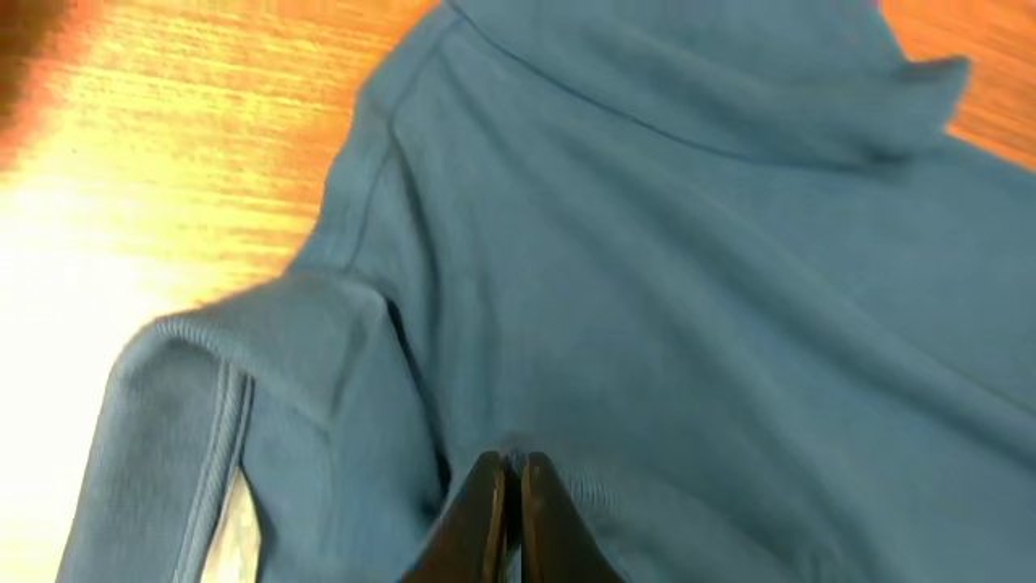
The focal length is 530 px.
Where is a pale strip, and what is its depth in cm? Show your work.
Position in the image: (238, 527)
Opposite edges: (217, 526), (259, 534)
Size in the image = sqrt((259 - 217)**2 + (534 - 526)**2) = 43 px
True size ~ 1.2 cm
Depth = focal length * true size / size in the image = 530 * 1.2 / 43 = 14.8 cm
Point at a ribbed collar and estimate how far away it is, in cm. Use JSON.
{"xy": [182, 329], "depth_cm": 15.9}
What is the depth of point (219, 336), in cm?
16.3
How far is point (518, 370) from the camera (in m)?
0.200
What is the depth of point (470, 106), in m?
0.207
